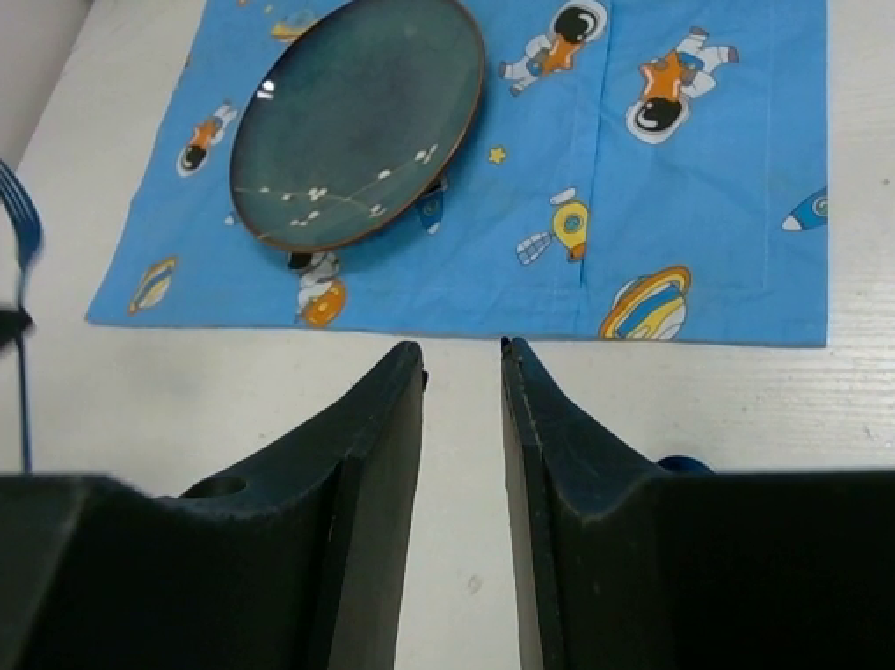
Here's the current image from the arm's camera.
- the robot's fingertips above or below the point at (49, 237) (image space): below
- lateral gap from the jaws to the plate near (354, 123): left 8.8 cm
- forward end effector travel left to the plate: 32.3 cm
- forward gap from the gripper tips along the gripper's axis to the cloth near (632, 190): 19.8 cm
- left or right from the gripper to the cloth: right
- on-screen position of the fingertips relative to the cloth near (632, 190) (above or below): below
